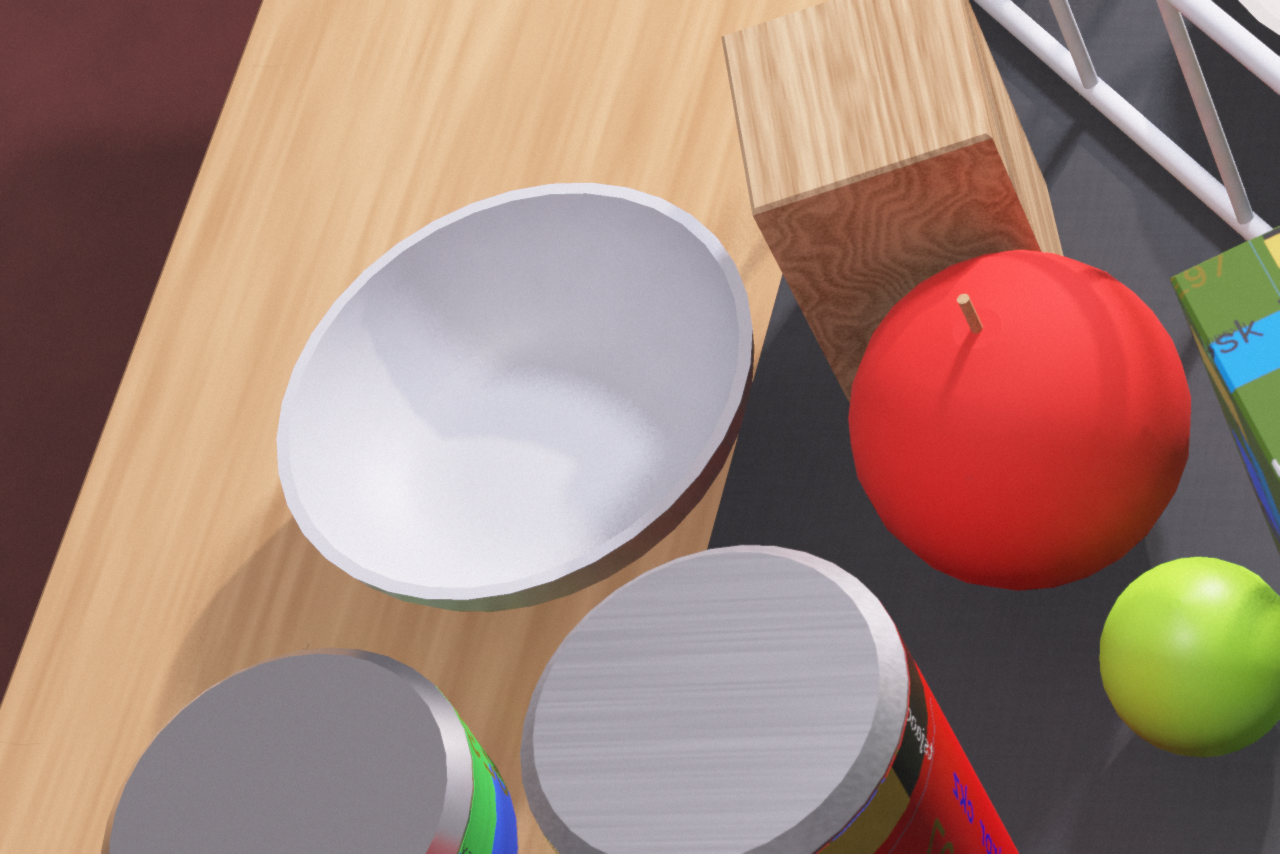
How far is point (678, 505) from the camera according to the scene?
0.861 m

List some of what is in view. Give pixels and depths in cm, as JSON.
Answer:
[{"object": "ball", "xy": [1195, 657], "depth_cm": 78.5}, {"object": "block", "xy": [879, 157], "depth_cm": 83.0}]

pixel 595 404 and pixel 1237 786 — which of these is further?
pixel 595 404

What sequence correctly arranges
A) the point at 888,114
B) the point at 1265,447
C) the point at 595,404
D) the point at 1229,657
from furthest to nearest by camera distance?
the point at 595,404 > the point at 888,114 > the point at 1229,657 > the point at 1265,447

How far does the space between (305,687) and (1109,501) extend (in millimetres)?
178

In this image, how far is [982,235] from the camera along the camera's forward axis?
847 millimetres

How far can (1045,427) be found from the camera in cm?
80.4

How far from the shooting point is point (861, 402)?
828 millimetres

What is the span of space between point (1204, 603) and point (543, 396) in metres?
0.195

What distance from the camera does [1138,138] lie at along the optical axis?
907 millimetres

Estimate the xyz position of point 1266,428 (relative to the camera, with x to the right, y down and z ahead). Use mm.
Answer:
(92, 0, 595)

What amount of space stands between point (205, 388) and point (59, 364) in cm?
121.2

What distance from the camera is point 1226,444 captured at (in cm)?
85.7

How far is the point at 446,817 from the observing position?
0.829m

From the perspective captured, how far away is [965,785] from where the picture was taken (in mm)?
748

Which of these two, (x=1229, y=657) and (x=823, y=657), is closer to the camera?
(x=823, y=657)

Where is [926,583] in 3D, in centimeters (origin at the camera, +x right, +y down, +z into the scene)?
(6.1, 3.3, 86.3)

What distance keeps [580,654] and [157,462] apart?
24.5 cm
